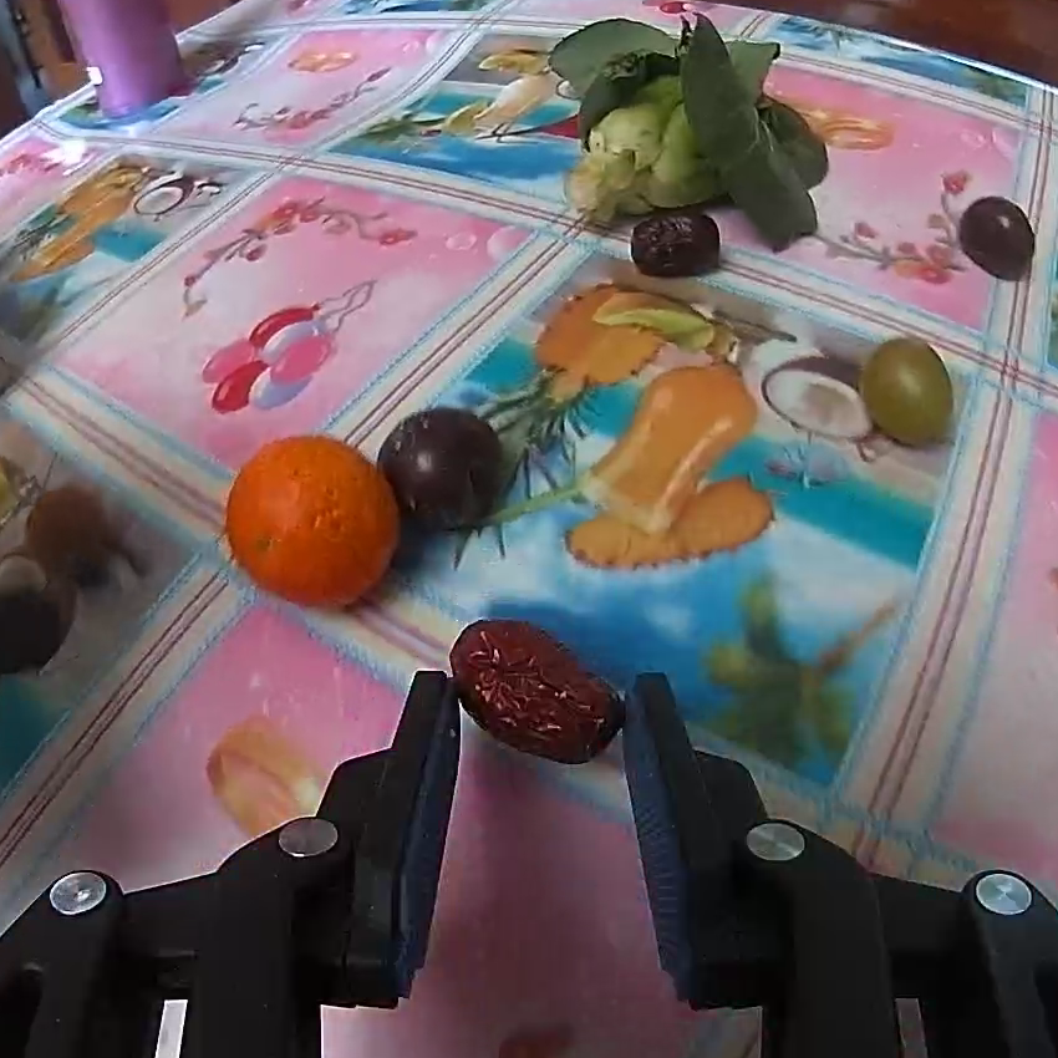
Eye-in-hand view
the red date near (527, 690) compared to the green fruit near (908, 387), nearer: the red date
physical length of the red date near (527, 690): 0.030 metres
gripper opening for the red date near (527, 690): 0.019 metres
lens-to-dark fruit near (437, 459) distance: 0.157 metres
